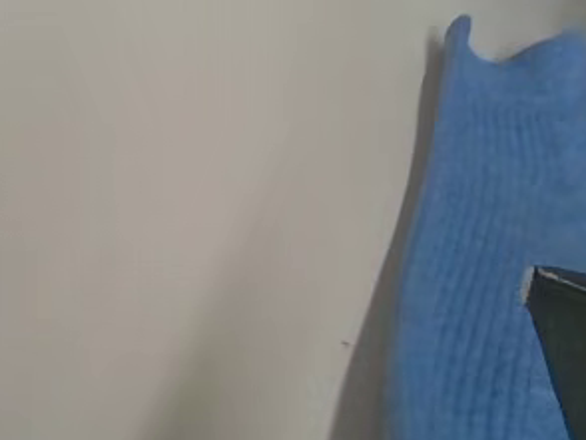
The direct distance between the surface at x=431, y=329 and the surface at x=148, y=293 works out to 0.065 metres.
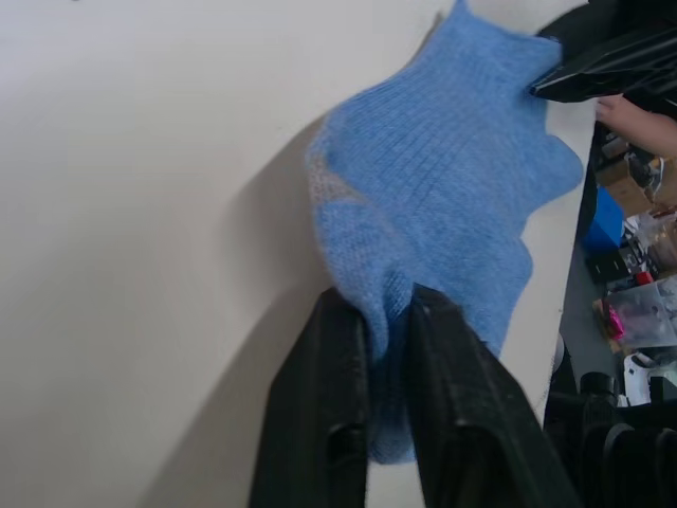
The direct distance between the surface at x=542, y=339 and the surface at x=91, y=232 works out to 0.139 metres.
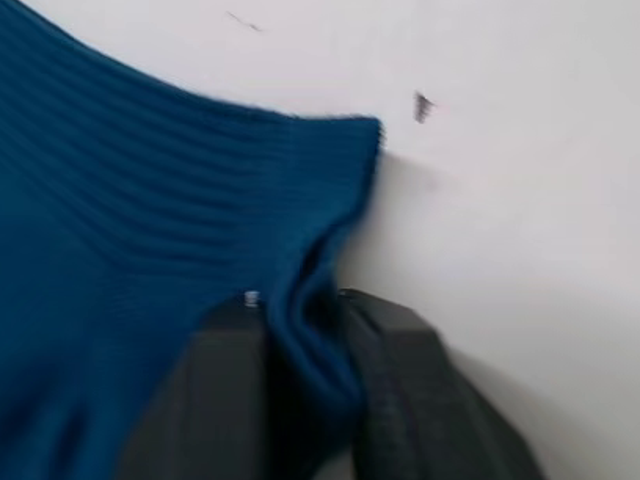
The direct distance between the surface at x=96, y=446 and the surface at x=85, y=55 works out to 0.092 metres.
